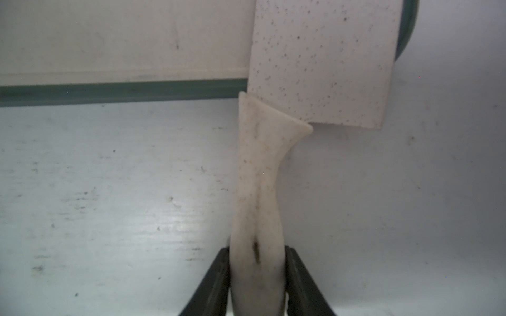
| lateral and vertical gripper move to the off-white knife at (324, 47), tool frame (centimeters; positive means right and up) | +3.2, +9.4 |
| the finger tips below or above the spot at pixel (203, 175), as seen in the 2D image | below |
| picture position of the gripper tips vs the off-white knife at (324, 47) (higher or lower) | lower |
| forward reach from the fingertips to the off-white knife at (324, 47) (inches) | 1.2 |
